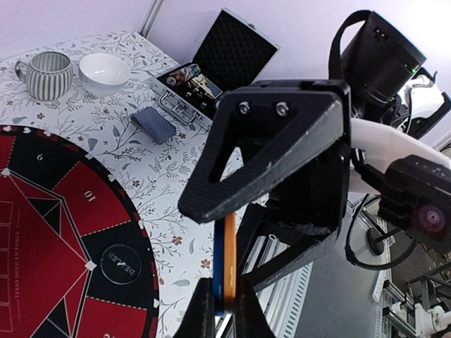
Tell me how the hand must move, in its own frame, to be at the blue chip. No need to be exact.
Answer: left 0 cm, up 2 cm, back 0 cm
